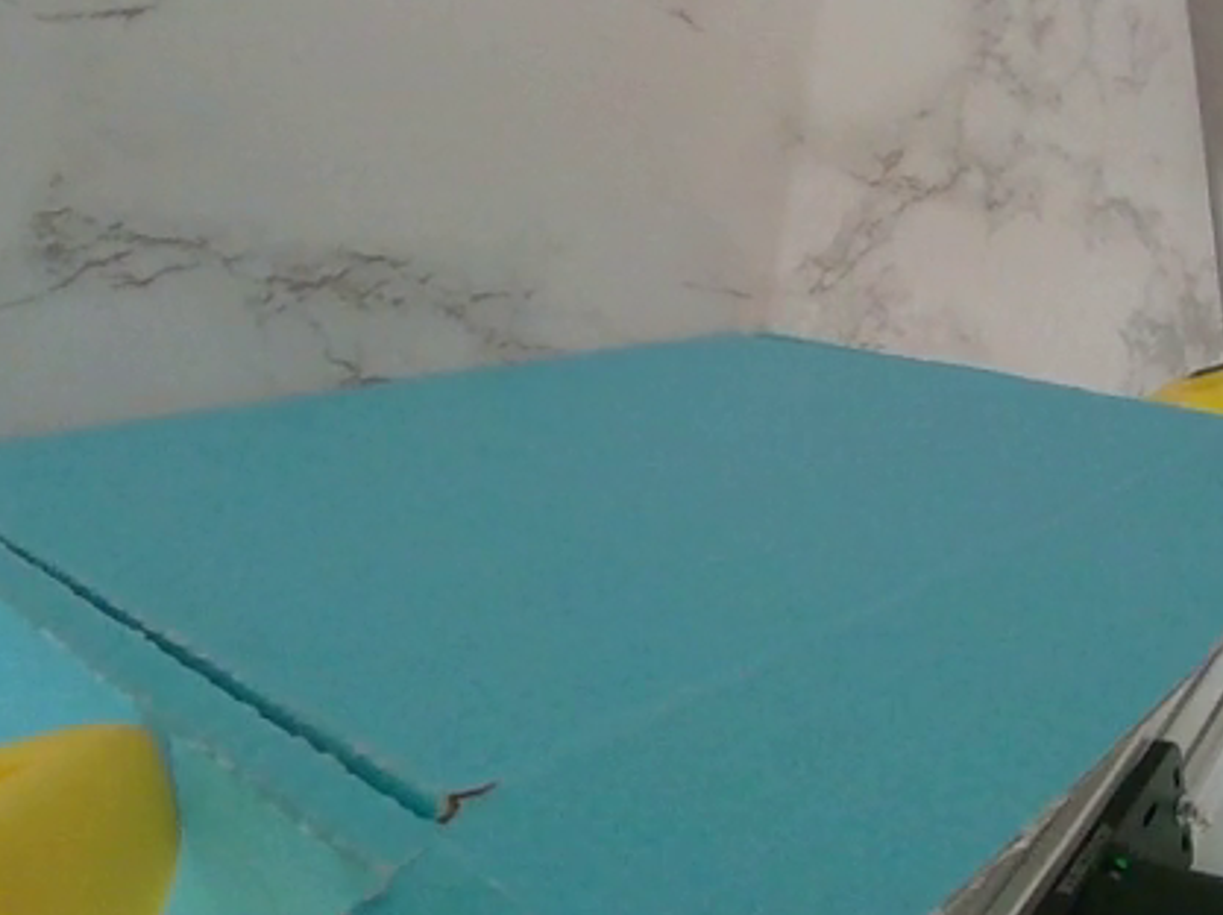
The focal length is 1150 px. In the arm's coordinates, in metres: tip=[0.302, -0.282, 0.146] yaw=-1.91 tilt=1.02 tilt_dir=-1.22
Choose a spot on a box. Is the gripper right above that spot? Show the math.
Box: at (684, 623)
Where the gripper would land: (746, 795)
Error right in the picture ≈ 0.011 m (measured in the arm's xy plane; from this camera angle, the point appears left of the landing spot)
Error up in the picture ≈ 0.013 m
Picture right, in the arm's axes = (cos(yaw), sin(yaw)) = (cos(-1.91), sin(-1.91)) = (-0.333, -0.943)
Picture up, in the arm's axes = (-sin(yaw), cos(yaw)) = (0.943, -0.333)
Move = error right × picture right + error up × picture up = 0.011 × (-0.333, -0.943) + 0.013 × (0.943, -0.333) = (0.009, -0.015) m
Goal = tip + move = (0.302, -0.282) + (0.009, -0.015) = (0.311, -0.297) m
Distance to move = √(0.009² + (-0.015)²) = 0.017 m
Lined up (within 0.02 m)? 0.017 < 0.02, so yes
